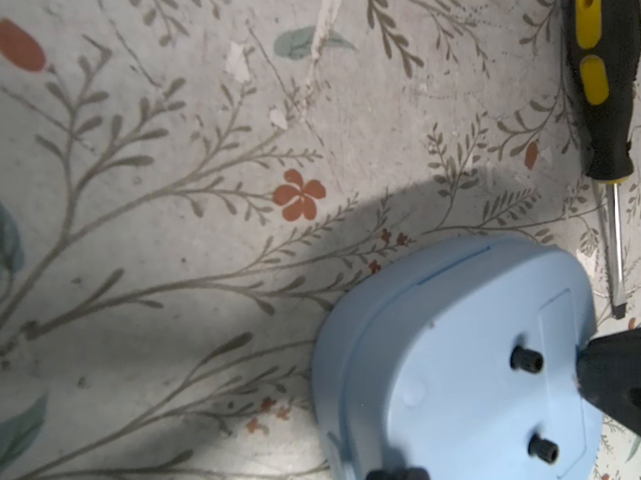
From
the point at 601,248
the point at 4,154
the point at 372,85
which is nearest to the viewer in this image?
the point at 4,154

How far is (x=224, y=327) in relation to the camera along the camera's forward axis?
109 millimetres

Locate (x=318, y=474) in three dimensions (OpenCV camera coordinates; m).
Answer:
(0.000, 0.066, 0.124)

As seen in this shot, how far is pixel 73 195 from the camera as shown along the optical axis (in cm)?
9.5

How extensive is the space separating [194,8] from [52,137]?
0.130 feet

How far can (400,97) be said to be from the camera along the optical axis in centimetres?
12.6

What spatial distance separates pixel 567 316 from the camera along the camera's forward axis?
0.111 m

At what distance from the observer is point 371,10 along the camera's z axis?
0.120 m

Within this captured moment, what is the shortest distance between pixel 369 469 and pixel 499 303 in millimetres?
48

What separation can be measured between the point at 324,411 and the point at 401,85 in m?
0.092

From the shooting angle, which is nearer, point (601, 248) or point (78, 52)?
point (78, 52)

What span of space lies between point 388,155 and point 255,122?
4.1 centimetres

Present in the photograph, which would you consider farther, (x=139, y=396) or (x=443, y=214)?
(x=443, y=214)

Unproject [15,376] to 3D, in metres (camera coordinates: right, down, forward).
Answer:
(-0.059, 0.026, 0.093)

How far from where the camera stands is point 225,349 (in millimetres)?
110

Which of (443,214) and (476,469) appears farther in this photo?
(443,214)

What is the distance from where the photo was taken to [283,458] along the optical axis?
0.390ft

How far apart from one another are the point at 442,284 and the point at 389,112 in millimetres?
54

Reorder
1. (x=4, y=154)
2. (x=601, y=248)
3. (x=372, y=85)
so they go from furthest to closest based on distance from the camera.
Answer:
(x=601, y=248), (x=372, y=85), (x=4, y=154)

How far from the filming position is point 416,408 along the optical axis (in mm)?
87

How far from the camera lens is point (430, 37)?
0.425 ft

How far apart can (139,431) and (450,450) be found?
0.238 ft

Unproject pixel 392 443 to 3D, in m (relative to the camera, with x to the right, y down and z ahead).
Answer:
(0.016, 0.040, 0.085)
